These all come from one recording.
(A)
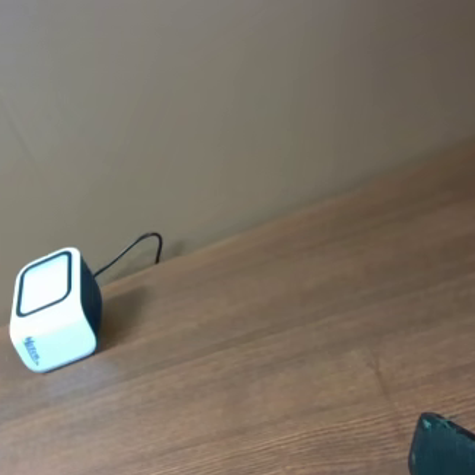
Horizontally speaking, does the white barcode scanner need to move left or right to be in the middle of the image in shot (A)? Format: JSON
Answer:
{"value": "right"}
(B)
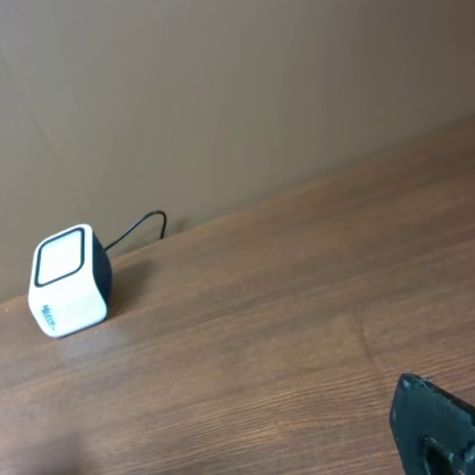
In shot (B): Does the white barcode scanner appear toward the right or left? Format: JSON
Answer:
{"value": "left"}
